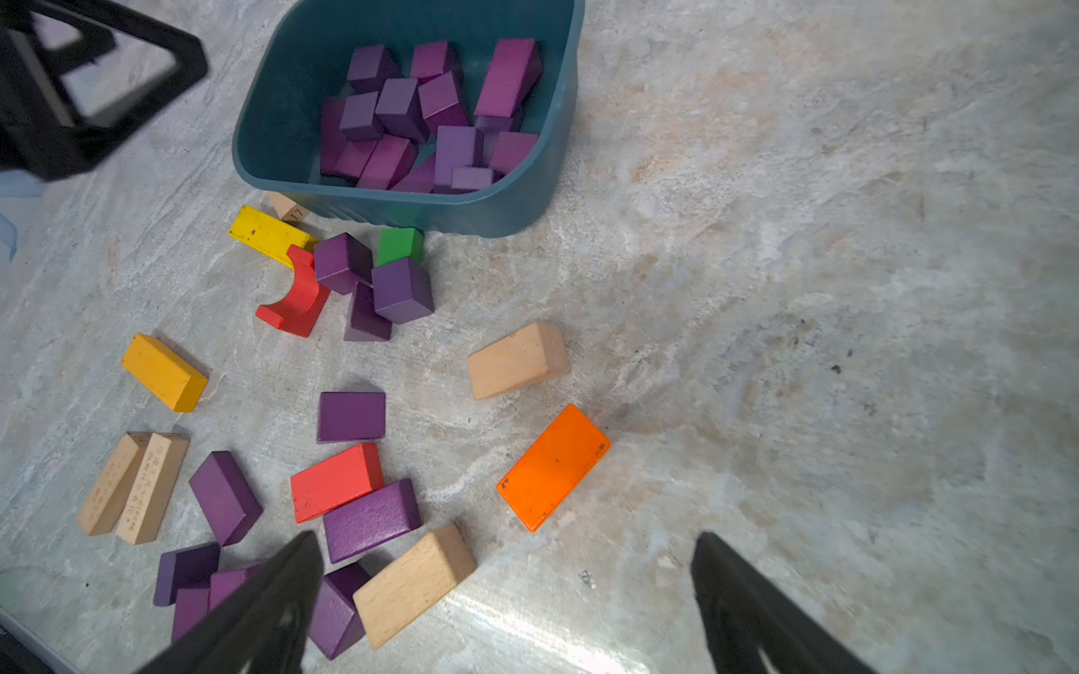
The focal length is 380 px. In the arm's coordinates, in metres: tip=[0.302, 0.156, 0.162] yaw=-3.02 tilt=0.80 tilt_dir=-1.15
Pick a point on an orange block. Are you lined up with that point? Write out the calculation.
Orange block: pixel (555, 467)
Where the gripper would land if lowered straight down: (584, 497)
Gap right in the image ≈ -0.012 m
Gap up in the image ≈ 0.017 m
Image right, in the arm's axes = (cos(yaw), sin(yaw)) = (cos(-3.02), sin(-3.02)) = (-0.993, -0.121)
Image up, in the arm's axes = (-sin(yaw), cos(yaw)) = (0.121, -0.993)
Move = gap right × image right + gap up × image up = -0.012 × (-0.993, -0.121) + 0.017 × (0.121, -0.993) = (0.014, -0.015) m
Goal = tip + move = (0.302, 0.156) + (0.014, -0.015) = (0.316, 0.141) m
Distance to move = √(0.014² + (-0.015)²) = 0.021 m
Lined up (within 0.02 m)? 0.021 ≥ 0.02, so no
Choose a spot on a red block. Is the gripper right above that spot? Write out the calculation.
Red block: pixel (336, 482)
Where the gripper would land if lowered straight down: (584, 497)
Gap right in the image ≈ -0.167 m
Gap up in the image ≈ 0.004 m
Image right, in the arm's axes = (cos(yaw), sin(yaw)) = (cos(-3.02), sin(-3.02)) = (-0.993, -0.121)
Image up, in the arm's axes = (-sin(yaw), cos(yaw)) = (0.121, -0.993)
Move = gap right × image right + gap up × image up = -0.167 × (-0.993, -0.121) + 0.004 × (0.121, -0.993) = (0.166, 0.016) m
Goal = tip + move = (0.302, 0.156) + (0.166, 0.016) = (0.468, 0.172) m
Distance to move = √(0.166² + 0.016²) = 0.167 m
Lined up (within 0.02 m)? 0.167 ≥ 0.02, so no
